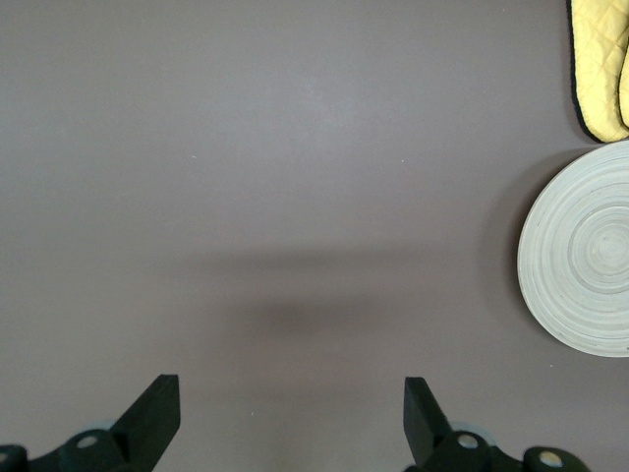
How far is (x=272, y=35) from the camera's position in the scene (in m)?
0.488

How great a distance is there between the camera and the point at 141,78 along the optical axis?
1.621 feet

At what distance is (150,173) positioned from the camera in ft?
1.687

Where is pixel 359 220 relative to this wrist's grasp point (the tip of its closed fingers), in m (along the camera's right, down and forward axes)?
(0.068, -0.089, 0.365)

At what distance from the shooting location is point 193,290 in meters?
0.541

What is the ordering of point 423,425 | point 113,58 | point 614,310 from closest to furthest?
point 423,425, point 113,58, point 614,310

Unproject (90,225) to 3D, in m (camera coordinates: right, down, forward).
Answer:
(-0.315, -0.020, 0.525)

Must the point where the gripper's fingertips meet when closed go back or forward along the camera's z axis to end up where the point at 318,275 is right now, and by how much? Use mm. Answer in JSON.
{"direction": "forward", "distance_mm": 376}

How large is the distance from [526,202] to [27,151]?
0.687 metres

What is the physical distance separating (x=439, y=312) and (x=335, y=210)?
21.3 cm

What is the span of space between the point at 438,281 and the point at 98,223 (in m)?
0.485

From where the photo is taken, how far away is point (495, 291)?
55.1 centimetres

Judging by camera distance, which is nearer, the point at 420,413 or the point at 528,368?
the point at 420,413

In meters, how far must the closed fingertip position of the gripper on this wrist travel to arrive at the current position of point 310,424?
0.470

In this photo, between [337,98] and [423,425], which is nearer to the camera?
[423,425]

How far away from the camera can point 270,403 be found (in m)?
0.573

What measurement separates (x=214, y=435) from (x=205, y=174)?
394mm

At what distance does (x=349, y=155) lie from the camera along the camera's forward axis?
514 millimetres

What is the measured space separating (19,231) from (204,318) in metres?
0.283

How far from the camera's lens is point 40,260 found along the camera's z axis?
533mm

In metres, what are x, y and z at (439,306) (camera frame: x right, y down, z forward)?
(0.178, 0.096, 0.553)

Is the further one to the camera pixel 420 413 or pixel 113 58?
pixel 113 58

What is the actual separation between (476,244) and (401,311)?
0.142 meters

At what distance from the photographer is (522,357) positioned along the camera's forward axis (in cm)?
57.0

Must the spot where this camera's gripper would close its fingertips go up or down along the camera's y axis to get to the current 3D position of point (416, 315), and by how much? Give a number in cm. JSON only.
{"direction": "down", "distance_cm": 4.7}

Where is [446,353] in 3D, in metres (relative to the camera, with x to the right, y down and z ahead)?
(0.192, 0.169, 0.566)

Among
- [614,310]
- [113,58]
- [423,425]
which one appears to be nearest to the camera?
[423,425]
